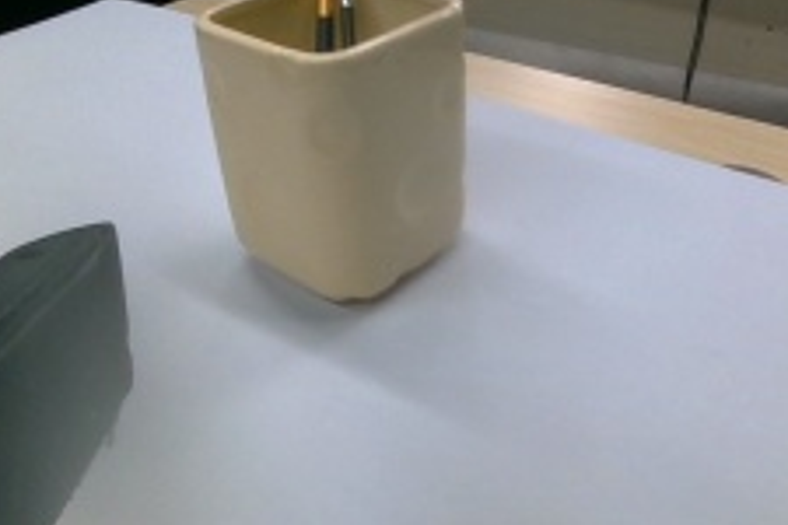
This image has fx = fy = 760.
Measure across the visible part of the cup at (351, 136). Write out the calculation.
Actual size ≈ 9.7 cm
Edge pixels: (218, 145), (463, 129)
Size in the image = √((463 − 218)² + (145 − 129)²) = 246 px
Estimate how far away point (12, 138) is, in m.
0.453
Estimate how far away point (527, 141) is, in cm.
42.1
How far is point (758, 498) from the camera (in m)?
0.231
